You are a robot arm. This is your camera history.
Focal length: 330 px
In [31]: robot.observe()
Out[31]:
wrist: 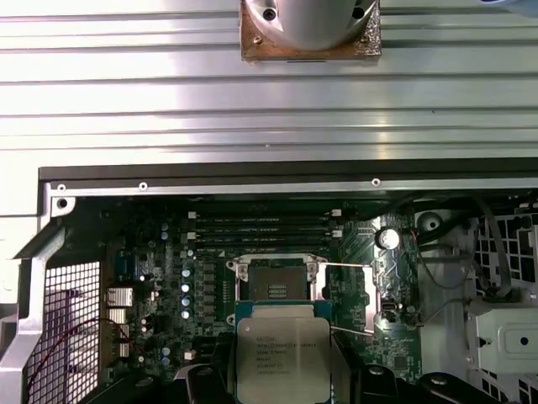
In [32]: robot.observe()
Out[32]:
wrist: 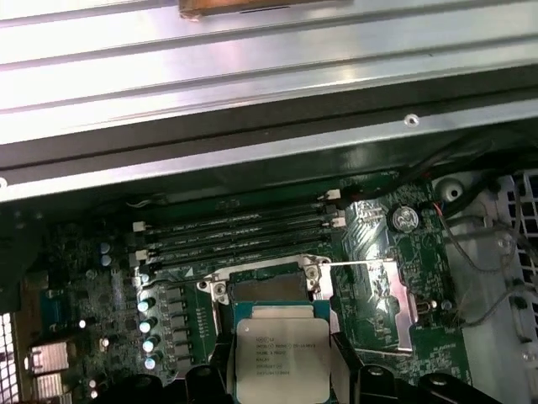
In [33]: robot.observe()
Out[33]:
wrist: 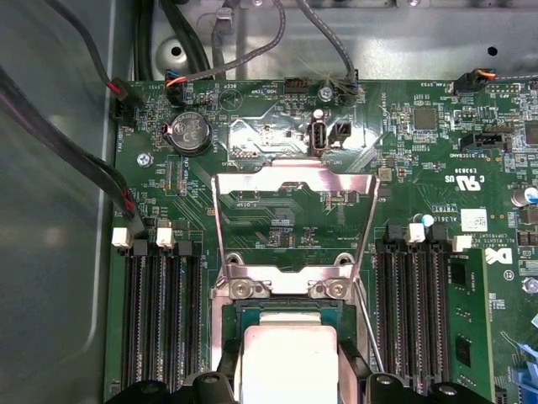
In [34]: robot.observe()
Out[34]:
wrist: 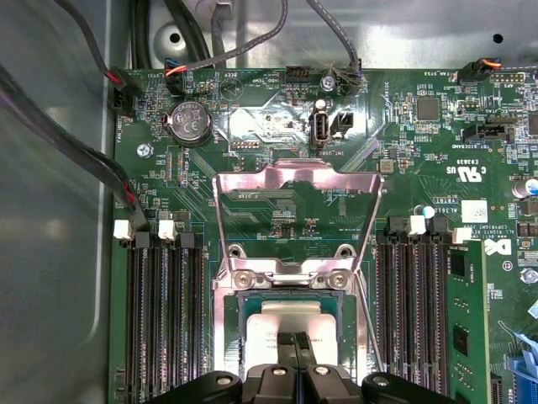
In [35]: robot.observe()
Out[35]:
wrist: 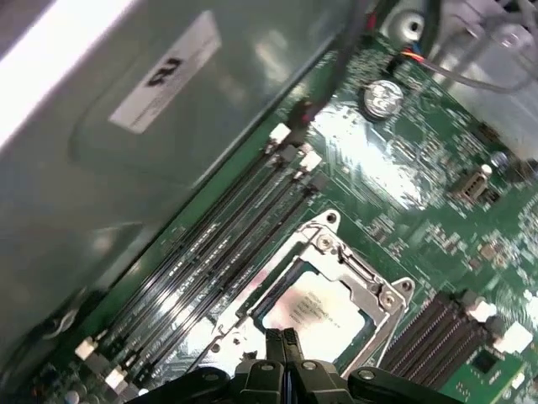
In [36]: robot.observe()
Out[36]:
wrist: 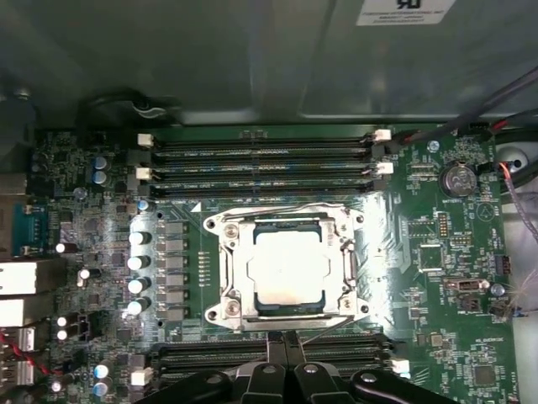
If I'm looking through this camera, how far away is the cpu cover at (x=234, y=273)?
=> 201 millimetres
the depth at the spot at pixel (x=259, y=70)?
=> 155 millimetres
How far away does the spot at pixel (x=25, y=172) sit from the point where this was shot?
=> 199 millimetres
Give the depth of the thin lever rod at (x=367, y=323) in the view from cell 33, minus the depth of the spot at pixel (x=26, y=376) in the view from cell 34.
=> 32 millimetres
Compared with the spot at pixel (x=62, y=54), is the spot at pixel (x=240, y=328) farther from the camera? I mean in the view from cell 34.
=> yes
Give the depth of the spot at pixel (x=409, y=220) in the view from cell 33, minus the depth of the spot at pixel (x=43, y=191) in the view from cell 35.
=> 97 millimetres
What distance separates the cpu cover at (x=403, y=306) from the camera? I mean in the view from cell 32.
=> 207 millimetres
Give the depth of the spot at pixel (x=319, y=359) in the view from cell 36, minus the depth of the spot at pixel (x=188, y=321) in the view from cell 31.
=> -139 millimetres
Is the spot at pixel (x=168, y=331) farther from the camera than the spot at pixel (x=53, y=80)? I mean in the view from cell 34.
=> yes
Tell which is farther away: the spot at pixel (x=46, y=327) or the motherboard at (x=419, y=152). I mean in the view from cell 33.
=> the motherboard at (x=419, y=152)
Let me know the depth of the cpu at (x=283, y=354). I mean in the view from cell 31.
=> 144 millimetres
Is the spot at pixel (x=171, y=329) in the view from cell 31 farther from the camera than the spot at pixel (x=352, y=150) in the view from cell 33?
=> yes
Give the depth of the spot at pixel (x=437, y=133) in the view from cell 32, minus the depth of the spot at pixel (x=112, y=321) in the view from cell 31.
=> -193 millimetres
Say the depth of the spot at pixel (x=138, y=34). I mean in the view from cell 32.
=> 286 millimetres
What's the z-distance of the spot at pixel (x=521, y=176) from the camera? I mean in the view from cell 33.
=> 171 millimetres
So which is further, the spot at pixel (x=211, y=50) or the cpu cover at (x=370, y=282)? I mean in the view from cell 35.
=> the cpu cover at (x=370, y=282)
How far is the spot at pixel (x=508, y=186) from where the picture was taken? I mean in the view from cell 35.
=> 184 millimetres
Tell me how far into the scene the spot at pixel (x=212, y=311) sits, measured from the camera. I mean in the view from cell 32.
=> 245 millimetres
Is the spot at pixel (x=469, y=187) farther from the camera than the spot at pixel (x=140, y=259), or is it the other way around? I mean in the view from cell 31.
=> the spot at pixel (x=140, y=259)
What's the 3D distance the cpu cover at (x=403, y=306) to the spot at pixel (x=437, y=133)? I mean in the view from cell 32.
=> 129 millimetres
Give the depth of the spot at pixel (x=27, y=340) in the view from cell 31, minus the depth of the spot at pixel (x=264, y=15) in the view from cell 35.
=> 110 millimetres
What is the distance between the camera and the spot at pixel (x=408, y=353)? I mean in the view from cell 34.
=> 161 millimetres
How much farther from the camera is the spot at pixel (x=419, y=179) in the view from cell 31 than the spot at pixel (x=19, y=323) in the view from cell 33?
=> 83 millimetres
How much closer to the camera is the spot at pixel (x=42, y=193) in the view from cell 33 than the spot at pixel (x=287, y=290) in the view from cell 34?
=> 37 millimetres
